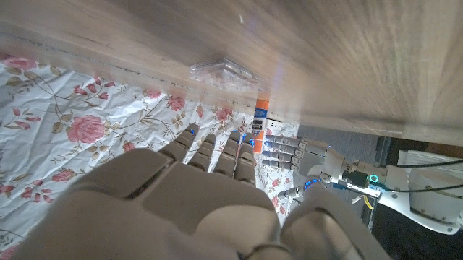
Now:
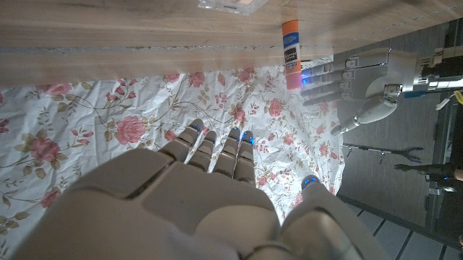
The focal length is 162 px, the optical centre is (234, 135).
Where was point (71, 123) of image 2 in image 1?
[17, 102]
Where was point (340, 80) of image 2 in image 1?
[293, 154]
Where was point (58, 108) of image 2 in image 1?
[8, 81]
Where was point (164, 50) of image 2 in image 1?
[152, 79]
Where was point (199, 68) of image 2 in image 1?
[182, 94]
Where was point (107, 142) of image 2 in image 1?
[53, 134]
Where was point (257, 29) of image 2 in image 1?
[237, 95]
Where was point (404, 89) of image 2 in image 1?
[332, 180]
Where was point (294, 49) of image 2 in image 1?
[261, 121]
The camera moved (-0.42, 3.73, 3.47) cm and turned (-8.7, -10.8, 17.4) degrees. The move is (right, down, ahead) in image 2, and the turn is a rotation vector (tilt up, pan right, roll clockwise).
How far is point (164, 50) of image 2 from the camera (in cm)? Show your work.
Match in image 1: (152, 79)
Lens distortion: small, but non-square pixels can throw off triangulation
Depth ~ 30.8 cm
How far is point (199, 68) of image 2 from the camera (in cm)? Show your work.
Match in image 1: (182, 94)
Lens distortion: small
Without the rotation = (182, 94) rotated by (8.7, 10.8, -17.4) degrees = (199, 83)
Disparity in y = 83 - 68 = 15 px
Pixels from centre = 83 - 135 = -52 px
Depth = (focal length * move down - pixels from centre * move ahead) / disparity = (162 * 3.73 - (-52) * 3.47) / 15 = (604.26 - (-180.44)) / 15 = 784.7 / 15 = 52.3 cm
